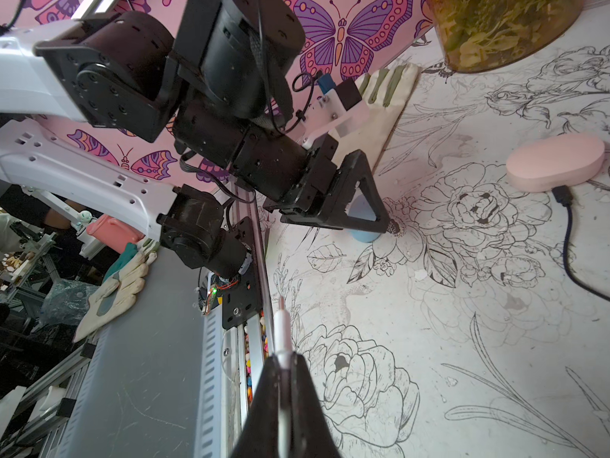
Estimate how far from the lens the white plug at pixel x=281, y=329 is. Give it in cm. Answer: It's about 9.7 cm away.
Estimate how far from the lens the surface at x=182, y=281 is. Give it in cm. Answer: It's about 51.9 cm away.
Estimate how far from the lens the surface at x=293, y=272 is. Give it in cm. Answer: It's about 36.6 cm away.
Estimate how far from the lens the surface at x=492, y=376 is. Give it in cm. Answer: It's about 20.2 cm away.
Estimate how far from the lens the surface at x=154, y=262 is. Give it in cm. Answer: It's about 65.3 cm away.
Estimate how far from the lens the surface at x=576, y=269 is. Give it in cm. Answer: It's about 20.9 cm away.
